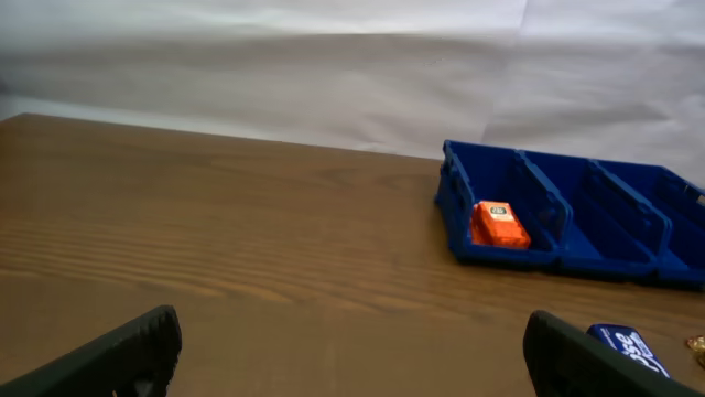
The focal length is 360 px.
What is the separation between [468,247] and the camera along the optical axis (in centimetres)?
36.3

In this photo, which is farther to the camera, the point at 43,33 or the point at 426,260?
the point at 43,33

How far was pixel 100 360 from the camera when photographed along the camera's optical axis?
0.235 ft

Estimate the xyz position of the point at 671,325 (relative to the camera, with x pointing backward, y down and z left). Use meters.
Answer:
(-0.337, 0.120, -0.311)

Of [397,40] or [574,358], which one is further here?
[397,40]

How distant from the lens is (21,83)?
57.8 cm

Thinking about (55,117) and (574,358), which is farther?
(55,117)

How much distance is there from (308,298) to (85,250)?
22.1 centimetres

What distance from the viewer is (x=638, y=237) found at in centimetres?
37.0

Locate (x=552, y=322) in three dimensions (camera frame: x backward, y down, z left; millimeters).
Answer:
(-84, 29, -49)

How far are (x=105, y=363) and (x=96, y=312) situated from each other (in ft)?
0.868

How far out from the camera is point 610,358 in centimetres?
6.7

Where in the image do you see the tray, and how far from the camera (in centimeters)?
(661, 253), 35.3 centimeters

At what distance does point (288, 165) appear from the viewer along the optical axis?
53.7 centimetres

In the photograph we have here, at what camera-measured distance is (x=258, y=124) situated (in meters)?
0.603

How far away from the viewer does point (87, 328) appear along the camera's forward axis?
0.889ft

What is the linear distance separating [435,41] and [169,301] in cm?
48.5

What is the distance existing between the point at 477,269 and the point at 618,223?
0.572ft
